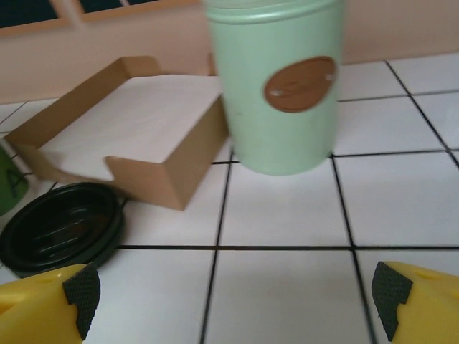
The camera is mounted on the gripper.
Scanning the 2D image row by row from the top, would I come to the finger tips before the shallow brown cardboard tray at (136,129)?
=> No.
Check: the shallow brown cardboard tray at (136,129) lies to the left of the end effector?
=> Yes.
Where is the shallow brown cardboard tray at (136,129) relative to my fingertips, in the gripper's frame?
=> Left by 10.6cm / down by 2.2cm / forward by 23.6cm.
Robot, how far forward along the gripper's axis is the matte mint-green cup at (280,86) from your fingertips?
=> 14.5cm.
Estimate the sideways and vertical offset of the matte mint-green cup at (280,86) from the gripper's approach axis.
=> Right by 3.4cm / up by 3.8cm.
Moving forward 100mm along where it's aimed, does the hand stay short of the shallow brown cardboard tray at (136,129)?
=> Yes.
